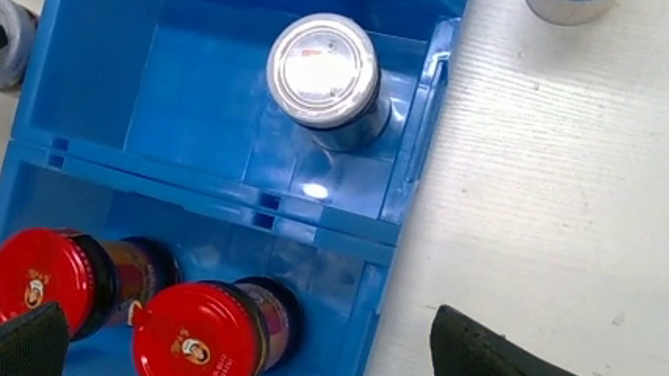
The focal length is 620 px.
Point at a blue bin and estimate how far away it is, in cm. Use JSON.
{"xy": [152, 133], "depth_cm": 46.8}
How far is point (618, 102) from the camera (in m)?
0.38
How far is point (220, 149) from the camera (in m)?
0.45
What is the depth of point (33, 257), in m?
0.34
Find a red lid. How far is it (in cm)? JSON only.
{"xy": [198, 342], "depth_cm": 30.8}
